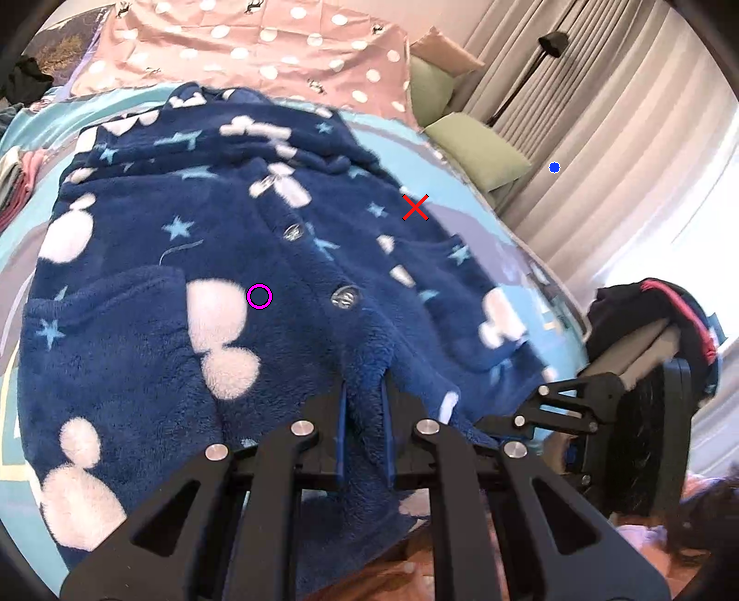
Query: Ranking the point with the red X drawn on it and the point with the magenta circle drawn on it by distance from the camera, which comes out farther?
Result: point with the red X drawn on it
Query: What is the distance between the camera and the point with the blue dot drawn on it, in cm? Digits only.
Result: 102
